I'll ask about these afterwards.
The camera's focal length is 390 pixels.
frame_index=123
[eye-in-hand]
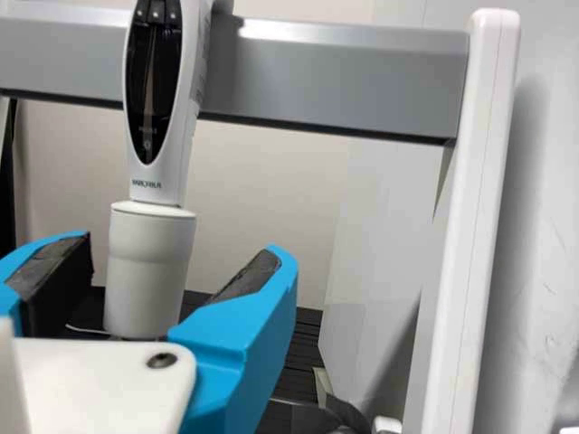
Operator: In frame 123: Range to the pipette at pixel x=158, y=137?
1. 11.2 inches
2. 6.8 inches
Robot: 2
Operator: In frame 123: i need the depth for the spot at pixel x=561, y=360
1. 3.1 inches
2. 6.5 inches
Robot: 2
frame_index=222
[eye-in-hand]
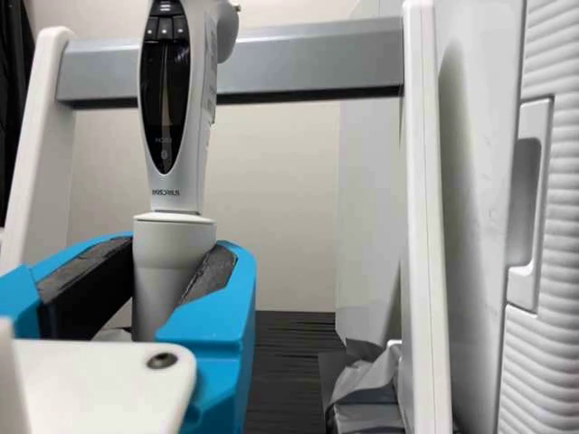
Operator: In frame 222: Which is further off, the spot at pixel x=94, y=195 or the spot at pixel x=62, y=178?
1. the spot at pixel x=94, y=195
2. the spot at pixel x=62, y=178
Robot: 1
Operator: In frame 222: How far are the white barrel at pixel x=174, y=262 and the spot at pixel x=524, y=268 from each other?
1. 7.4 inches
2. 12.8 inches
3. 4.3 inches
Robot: 1
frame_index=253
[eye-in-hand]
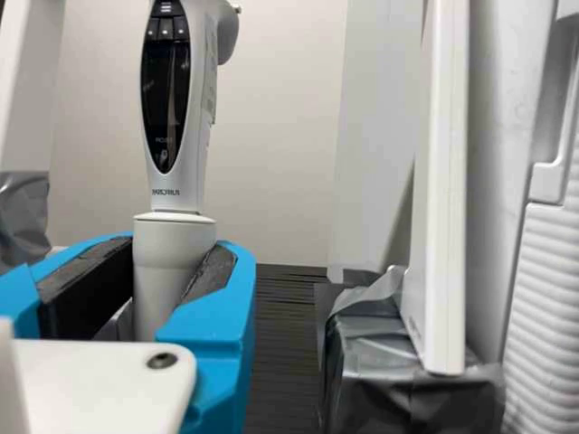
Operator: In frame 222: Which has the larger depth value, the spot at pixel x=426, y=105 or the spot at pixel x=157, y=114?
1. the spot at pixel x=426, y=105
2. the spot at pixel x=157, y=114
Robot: 1
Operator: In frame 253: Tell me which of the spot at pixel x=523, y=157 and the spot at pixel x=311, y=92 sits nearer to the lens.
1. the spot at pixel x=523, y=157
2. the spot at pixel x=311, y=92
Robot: 1
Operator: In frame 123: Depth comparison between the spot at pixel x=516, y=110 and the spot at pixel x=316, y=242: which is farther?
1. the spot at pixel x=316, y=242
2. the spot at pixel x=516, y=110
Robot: 1
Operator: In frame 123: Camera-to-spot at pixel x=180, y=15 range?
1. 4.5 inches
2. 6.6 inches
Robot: 2
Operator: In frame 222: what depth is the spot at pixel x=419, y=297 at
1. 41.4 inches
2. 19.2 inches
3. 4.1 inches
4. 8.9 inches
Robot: 4
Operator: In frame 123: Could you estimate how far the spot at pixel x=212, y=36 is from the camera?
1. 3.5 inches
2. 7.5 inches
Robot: 2
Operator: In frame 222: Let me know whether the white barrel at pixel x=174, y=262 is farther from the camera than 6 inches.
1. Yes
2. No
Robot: 2
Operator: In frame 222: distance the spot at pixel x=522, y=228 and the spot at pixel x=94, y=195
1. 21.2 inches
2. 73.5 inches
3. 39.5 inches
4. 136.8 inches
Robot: 3
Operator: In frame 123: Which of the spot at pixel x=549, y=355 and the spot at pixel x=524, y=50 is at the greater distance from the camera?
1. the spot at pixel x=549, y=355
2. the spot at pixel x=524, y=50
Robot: 2
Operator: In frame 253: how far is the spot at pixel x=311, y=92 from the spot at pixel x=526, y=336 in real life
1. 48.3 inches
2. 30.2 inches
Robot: 2
